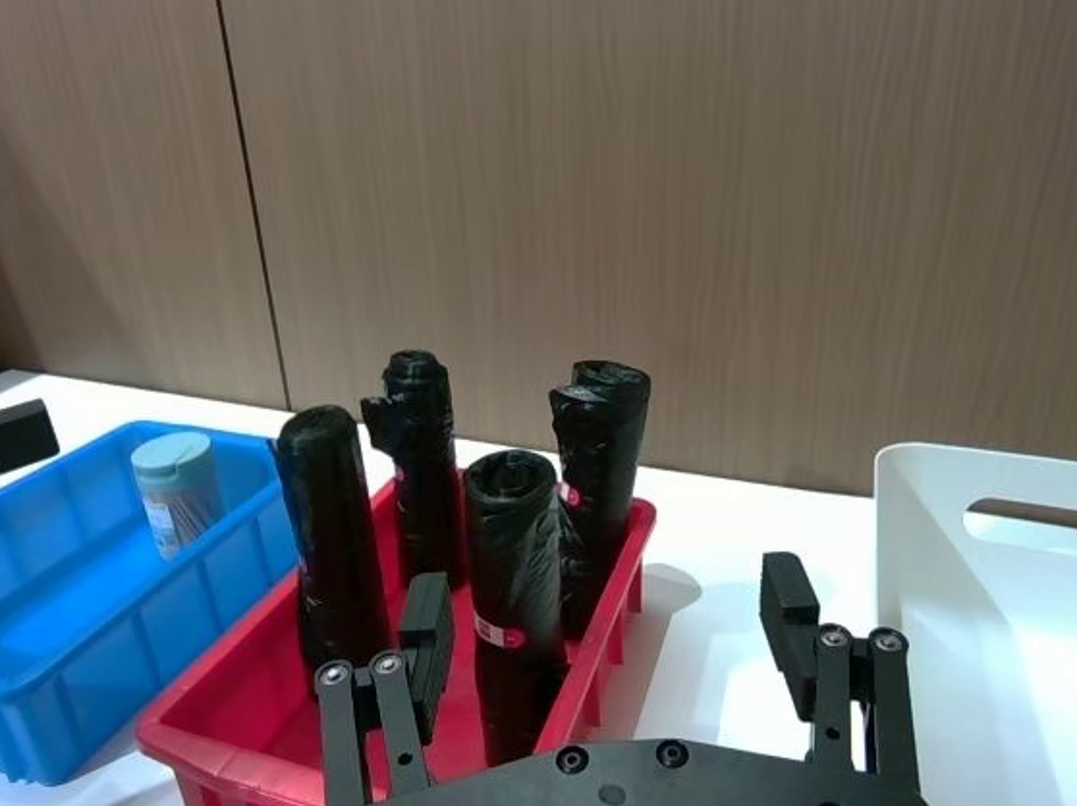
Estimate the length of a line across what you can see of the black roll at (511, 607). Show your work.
Real span: about 3.7 cm
Edges: (475, 609), (558, 605)
Apparent span = sqrt((558 - 475)^2 + (609 - 605)^2) = 83 px
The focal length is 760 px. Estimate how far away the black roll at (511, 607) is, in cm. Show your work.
Depth = focal length * real span / apparent span = 760 * 3.7 / 83 = 33.9 cm
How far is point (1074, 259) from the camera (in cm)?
51.2
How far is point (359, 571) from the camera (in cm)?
39.5
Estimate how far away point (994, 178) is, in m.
0.508
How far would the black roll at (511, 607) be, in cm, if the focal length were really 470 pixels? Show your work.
Depth = focal length * real span / apparent span = 470 * 3.7 / 83 = 21.0 cm
